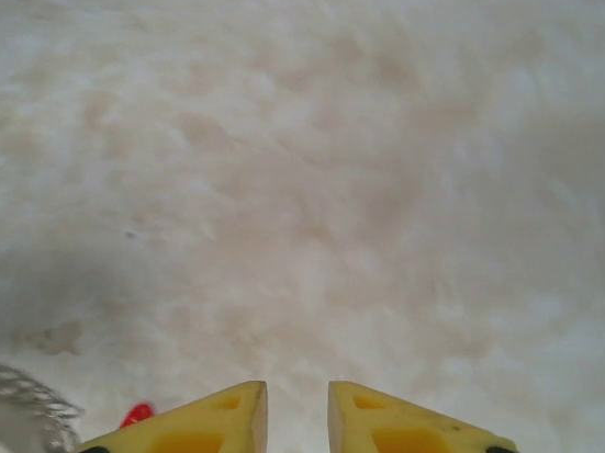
**From the camera, how far is pixel (159, 69), in centimeters? Use a full sentence.**
Seen from the camera, pixel (159, 69) lies at a depth of 40.1 centimeters.

**please estimate depth for pixel (469, 396)
Report lengths in centimeters. Use a full sentence.**
As far as I can tell, pixel (469, 396) is 22.8 centimeters from the camera.

**depth from camera for pixel (409, 159)
Report lengths in centimeters. Use a full sentence.**
From where the picture was taken, pixel (409, 159) is about 28.8 centimeters away.

**Compared with pixel (545, 188), is pixel (58, 285) farther from the camera? Answer yes or no.**
yes

**Let me know the depth of pixel (537, 445). Report lengths in centimeters. Use a full sentence.**
The distance between the camera and pixel (537, 445) comes out to 21.1 centimeters.

